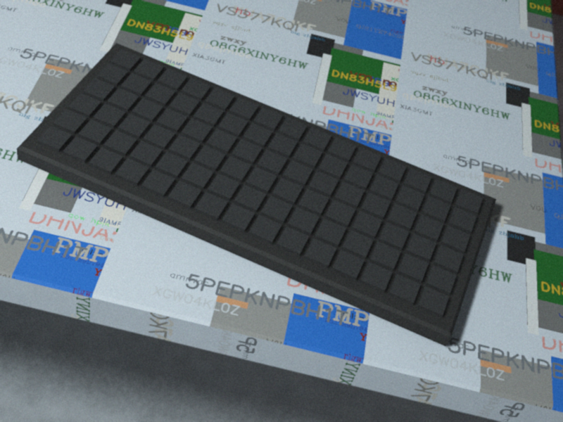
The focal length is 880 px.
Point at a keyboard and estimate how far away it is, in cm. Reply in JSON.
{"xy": [269, 188], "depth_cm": 57.9}
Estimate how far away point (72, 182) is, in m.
0.572
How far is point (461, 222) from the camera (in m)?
0.589
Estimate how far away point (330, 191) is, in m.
0.587
